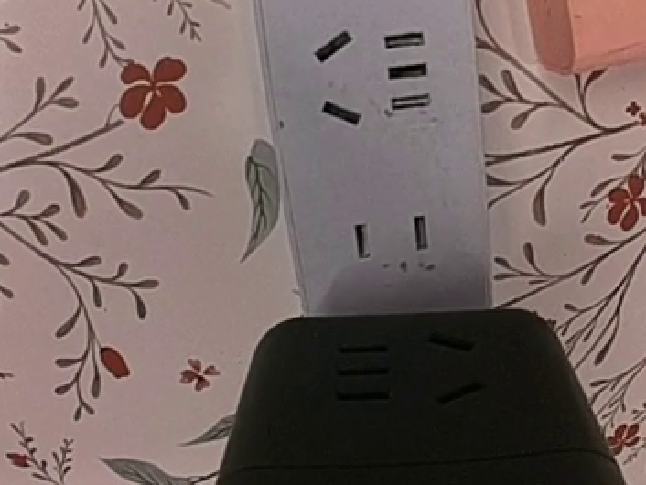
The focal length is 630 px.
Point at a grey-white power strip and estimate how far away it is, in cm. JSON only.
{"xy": [372, 116], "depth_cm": 12.6}
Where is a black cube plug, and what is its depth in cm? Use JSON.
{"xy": [421, 473], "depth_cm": 7.4}
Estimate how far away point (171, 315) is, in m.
0.16
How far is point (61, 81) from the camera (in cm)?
13.8
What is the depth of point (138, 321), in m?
0.16
